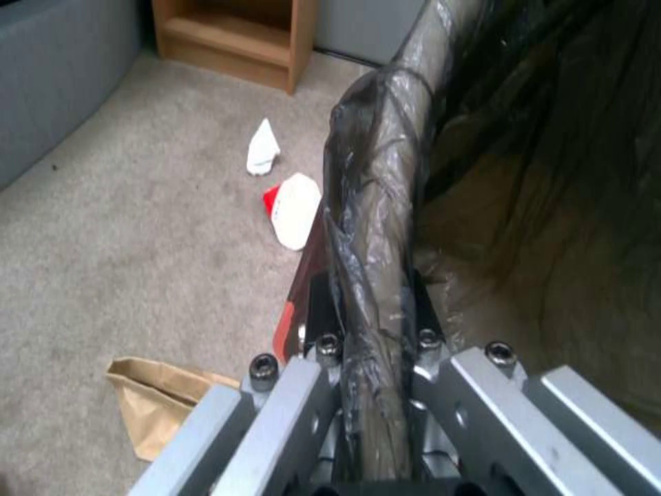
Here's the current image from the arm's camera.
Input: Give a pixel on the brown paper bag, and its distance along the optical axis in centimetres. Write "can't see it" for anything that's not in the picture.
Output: (x=155, y=399), 38.2 cm
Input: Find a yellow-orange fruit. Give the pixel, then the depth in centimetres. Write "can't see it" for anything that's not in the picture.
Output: can't see it
